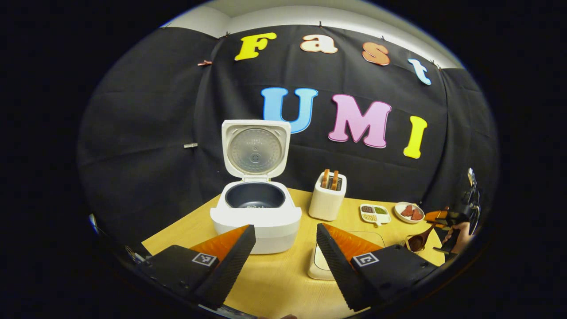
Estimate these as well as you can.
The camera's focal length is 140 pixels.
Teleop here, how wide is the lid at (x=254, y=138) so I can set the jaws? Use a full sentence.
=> For the lid at (x=254, y=138), the width is 23.7 centimeters.
